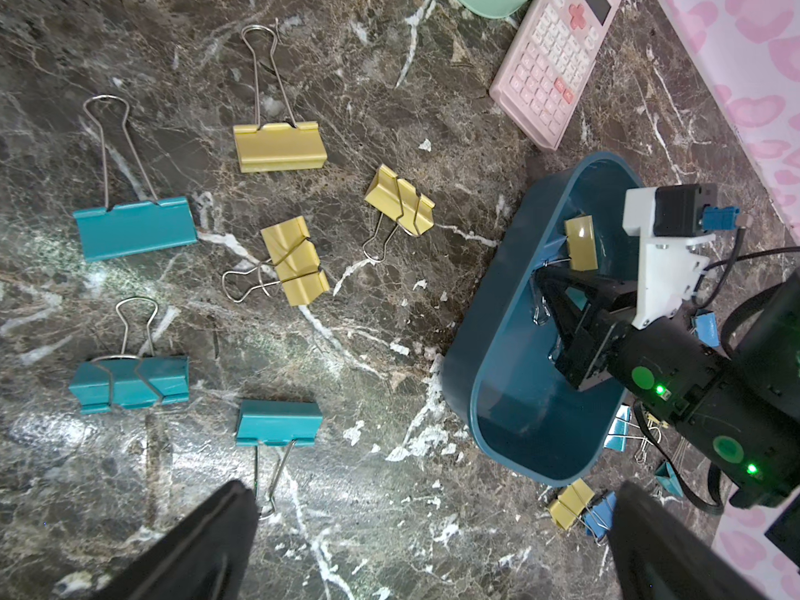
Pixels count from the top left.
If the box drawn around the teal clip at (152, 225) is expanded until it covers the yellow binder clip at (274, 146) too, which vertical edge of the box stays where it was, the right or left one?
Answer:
left
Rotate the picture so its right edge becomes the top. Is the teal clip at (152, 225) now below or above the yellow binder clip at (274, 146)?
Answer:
below
